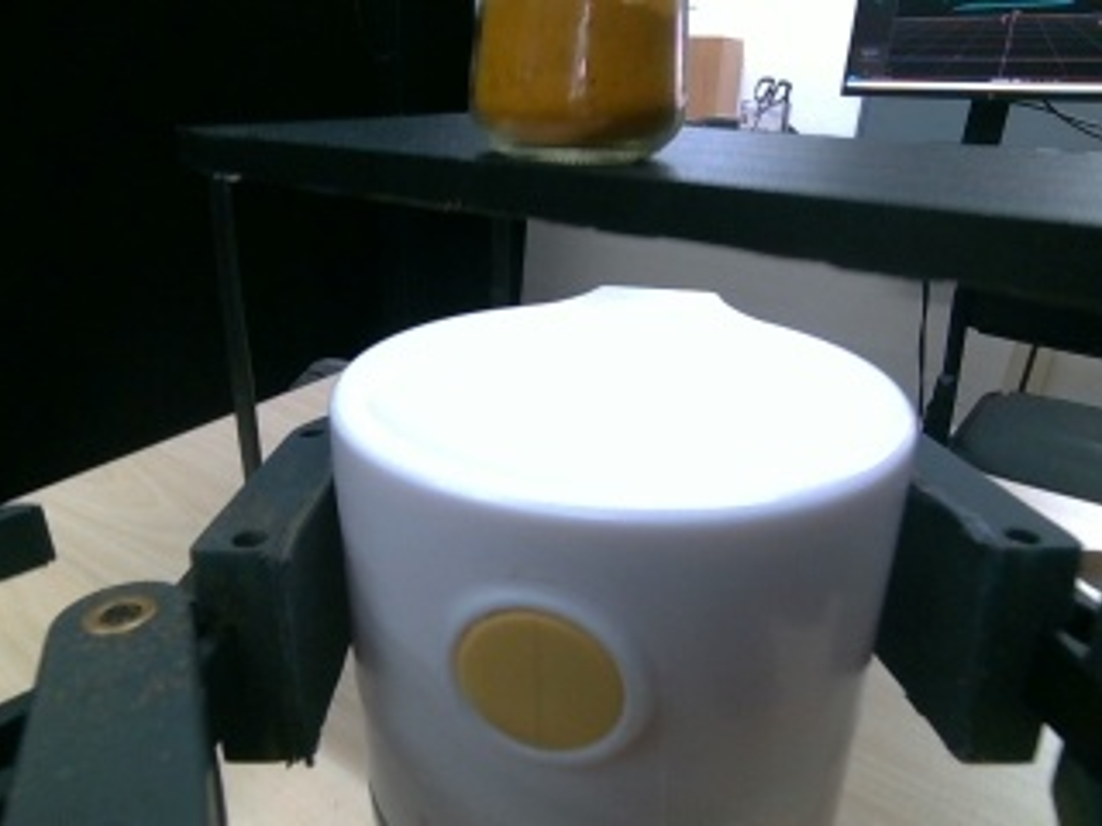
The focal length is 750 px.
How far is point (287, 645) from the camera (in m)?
0.073
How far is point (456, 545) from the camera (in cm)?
6.3
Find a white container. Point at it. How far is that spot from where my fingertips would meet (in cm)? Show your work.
Where the fingertips would meet: pixel (588, 456), depth ~ 11.2 cm
White container: pixel (625, 456), depth ~ 6.5 cm
Ahead = object depth - fingertip depth = 6.5 - 11.2 = -4.7 cm
Right of the fingertips ~ -0.1 cm
Down from the fingertips ~ -0.3 cm
Distance = sqrt(ahead**2 + right**2 + down**2) = sqrt((-4.7)**2 + (-0.1)**2 + (-0.3)**2) = 4.7 cm
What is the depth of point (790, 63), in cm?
334.1
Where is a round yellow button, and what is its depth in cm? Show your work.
Location: (538, 672)
Opposite edges: (459, 679), (621, 679)
Apparent size = 621 - 459 = 162 px
Real size ~ 1.4 cm
Distance = focal length * real size / apparent size = 750 * 1.4 / 162 = 6.5 cm
